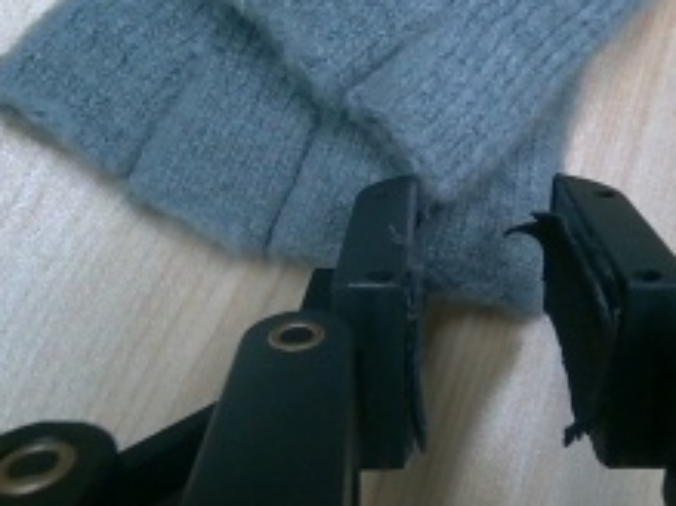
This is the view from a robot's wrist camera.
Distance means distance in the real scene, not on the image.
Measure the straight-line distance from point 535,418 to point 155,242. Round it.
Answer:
7 cm
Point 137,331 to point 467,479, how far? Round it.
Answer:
6 cm
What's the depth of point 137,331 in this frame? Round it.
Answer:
11 cm
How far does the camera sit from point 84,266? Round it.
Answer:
11 cm
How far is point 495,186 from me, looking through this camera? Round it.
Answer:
10 cm
